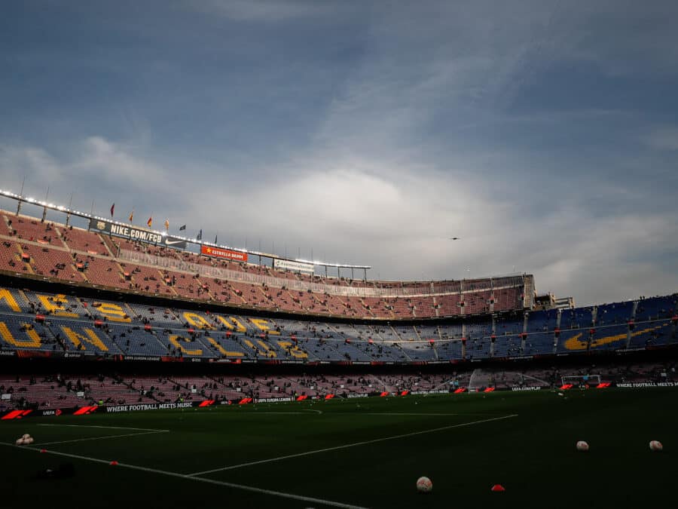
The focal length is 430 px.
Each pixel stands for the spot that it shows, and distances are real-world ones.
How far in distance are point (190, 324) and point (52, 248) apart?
2123 cm

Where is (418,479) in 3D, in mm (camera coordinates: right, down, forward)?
(1704, 4874, 9472)

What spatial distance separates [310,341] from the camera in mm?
71160

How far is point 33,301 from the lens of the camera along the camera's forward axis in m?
49.1

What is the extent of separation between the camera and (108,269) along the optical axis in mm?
59953

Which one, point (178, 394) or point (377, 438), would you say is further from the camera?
point (178, 394)

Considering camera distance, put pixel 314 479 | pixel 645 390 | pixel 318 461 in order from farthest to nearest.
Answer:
pixel 645 390 → pixel 318 461 → pixel 314 479

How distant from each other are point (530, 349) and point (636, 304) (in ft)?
60.7

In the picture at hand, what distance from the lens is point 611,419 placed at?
18727 millimetres

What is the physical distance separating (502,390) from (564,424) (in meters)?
48.8

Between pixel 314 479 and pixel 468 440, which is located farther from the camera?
pixel 468 440

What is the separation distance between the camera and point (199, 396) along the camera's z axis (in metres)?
50.4

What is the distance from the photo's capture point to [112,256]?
209ft

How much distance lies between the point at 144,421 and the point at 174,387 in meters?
24.3

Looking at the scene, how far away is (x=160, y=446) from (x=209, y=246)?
65.8m

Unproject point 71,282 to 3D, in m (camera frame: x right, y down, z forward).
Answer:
(-33.85, 3.54, 53.02)

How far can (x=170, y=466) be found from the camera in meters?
12.1

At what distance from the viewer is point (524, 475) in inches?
375

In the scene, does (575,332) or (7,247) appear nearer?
(7,247)

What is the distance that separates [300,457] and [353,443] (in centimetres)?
288

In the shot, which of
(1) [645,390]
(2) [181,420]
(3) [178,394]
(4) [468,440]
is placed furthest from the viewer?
(3) [178,394]

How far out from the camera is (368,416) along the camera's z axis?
26.4 metres

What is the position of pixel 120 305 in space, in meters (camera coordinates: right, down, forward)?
(-30.33, 7.11, 58.41)
